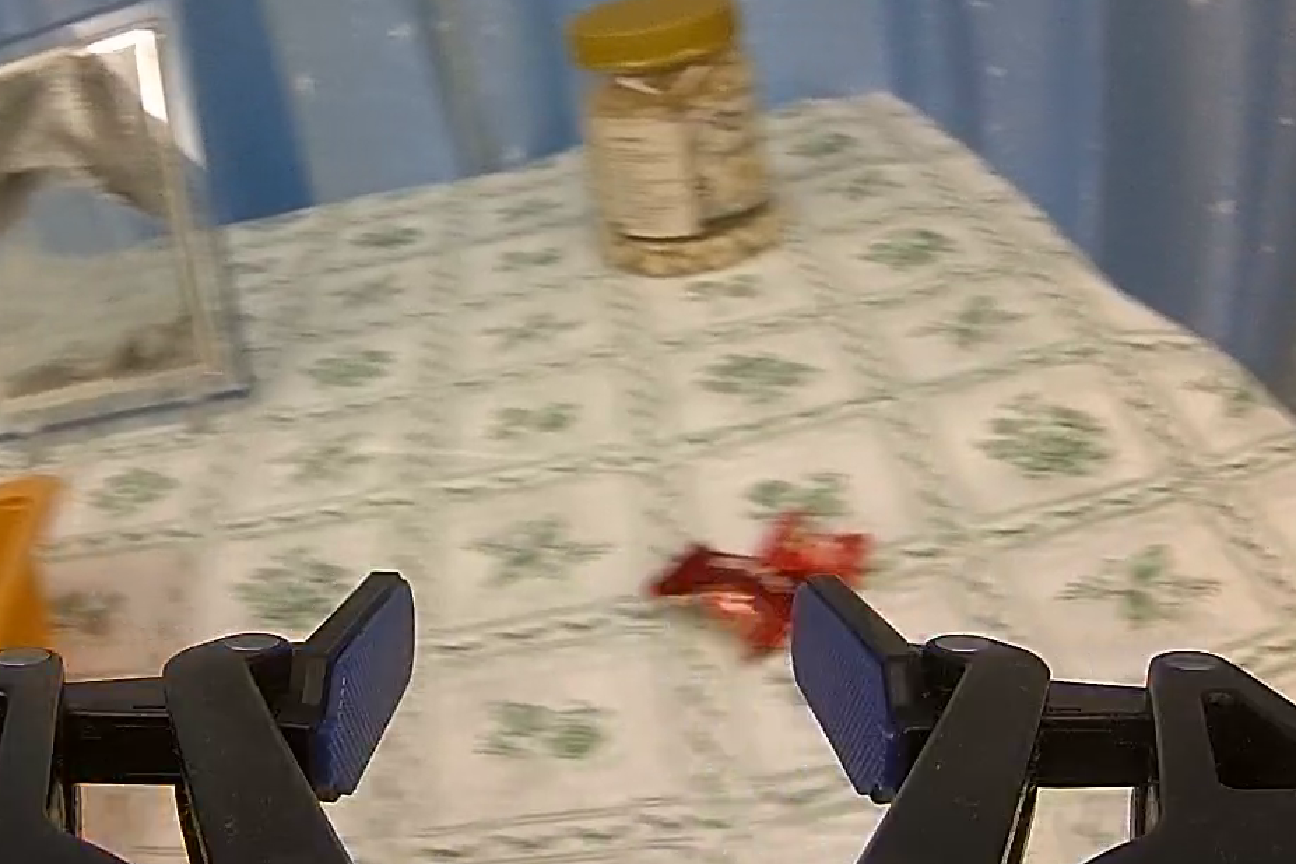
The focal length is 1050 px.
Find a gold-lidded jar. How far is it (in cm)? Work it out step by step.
Location: (671, 119)
Edge pixels: (586, 146), (756, 116)
Apparent size = √((756 − 586)² + (146 − 116)²) = 173 px
True size ≈ 9.2 cm
Depth = focal length × true size ÷ apparent size = 1050 × 9.2 ÷ 173 = 55.8 cm
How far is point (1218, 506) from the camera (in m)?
0.334
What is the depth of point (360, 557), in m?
0.408
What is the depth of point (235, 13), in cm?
77.9
